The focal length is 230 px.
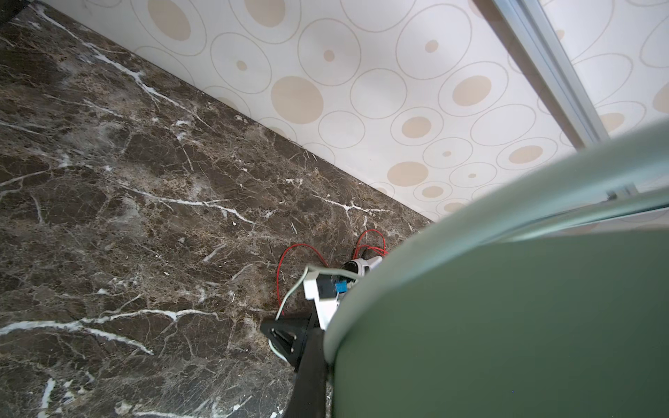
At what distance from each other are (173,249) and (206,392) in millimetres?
200

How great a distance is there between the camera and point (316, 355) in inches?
3.14

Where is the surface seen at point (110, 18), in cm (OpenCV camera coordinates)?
(-34.7, -28.0, 36.8)

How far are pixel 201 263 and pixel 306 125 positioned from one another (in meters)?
0.329

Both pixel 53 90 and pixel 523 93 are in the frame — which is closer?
pixel 53 90

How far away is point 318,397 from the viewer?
0.064m

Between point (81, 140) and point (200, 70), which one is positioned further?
point (200, 70)

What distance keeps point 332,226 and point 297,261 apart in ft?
0.389

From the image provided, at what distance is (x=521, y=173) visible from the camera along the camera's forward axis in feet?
1.844

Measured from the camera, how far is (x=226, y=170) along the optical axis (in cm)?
44.2

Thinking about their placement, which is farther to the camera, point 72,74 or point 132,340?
point 72,74

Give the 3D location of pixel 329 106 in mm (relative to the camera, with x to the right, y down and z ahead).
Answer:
(-5, -192, 469)

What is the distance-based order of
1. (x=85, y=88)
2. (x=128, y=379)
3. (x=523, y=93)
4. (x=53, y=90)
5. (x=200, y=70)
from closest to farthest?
(x=128, y=379), (x=53, y=90), (x=85, y=88), (x=523, y=93), (x=200, y=70)

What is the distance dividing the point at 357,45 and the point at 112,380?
539 millimetres

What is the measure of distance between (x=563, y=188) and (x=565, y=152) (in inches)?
24.47

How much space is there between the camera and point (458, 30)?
330 mm

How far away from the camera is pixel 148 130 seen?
38.5 centimetres

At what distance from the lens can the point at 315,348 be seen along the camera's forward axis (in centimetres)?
8.4

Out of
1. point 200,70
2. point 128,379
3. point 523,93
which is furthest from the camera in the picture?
point 200,70

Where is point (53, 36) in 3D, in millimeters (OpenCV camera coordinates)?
(-413, -241, 348)

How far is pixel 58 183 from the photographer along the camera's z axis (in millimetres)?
308

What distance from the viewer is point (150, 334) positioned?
0.318m

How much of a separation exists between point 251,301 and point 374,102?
408 mm
